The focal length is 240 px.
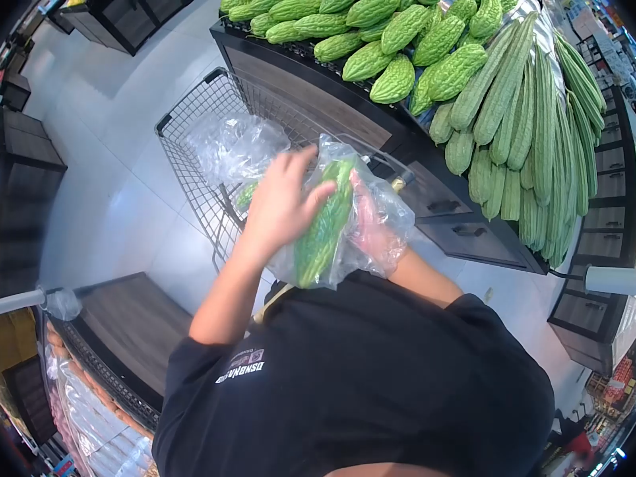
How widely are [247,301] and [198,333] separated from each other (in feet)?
0.339

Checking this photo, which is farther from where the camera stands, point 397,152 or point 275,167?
point 397,152

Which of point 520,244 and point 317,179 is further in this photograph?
point 520,244

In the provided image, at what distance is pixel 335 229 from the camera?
360mm

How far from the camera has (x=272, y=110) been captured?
755 millimetres

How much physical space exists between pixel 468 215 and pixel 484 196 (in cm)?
35.2

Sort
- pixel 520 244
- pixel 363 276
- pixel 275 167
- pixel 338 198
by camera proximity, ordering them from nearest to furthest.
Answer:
pixel 275 167, pixel 338 198, pixel 363 276, pixel 520 244

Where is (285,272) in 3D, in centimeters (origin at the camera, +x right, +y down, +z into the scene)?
(-5.1, 5.4, 38.4)

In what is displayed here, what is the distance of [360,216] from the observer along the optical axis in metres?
0.335

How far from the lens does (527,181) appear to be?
46.4 centimetres

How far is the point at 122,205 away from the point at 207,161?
3.568ft

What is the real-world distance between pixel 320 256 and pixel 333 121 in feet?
2.171

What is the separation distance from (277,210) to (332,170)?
0.399ft

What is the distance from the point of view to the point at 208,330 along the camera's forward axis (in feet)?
1.029

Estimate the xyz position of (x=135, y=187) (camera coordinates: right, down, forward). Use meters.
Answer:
(-1.245, -0.342, 1.294)

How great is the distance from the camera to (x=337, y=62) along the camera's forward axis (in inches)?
20.72

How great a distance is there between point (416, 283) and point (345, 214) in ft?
0.520

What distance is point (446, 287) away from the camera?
14.56 inches

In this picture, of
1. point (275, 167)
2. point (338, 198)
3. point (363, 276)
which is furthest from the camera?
point (363, 276)

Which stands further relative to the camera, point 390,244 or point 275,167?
point 390,244

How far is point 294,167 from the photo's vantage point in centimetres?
30.0

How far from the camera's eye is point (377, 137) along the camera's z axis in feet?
2.505

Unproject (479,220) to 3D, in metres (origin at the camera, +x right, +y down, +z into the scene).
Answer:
(0.601, -0.068, 0.760)
